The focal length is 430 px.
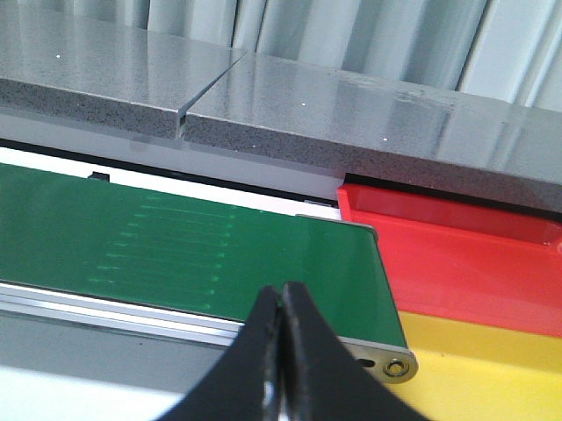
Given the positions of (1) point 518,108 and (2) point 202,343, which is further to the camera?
(1) point 518,108

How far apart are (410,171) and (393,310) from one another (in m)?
0.276

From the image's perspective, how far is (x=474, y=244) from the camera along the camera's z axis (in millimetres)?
540

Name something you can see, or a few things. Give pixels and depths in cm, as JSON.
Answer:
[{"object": "red tray", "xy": [456, 254], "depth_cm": 51.0}]

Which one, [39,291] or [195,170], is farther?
[195,170]

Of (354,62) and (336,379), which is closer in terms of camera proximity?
(336,379)

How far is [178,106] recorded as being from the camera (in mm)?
544

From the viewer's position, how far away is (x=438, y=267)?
476 mm

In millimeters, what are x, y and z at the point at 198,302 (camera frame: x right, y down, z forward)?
(-53, 63, 269)

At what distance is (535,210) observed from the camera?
551 millimetres

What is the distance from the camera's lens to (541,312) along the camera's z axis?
43.6 centimetres

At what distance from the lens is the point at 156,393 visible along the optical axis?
0.286m

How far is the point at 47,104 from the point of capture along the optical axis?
53.3cm

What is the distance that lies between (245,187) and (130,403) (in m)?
0.340

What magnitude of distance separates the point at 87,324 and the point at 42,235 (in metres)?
0.080

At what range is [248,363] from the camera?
7.7cm

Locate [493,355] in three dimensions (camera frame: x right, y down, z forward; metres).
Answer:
(0.172, 0.126, 0.354)

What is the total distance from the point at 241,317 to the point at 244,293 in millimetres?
22
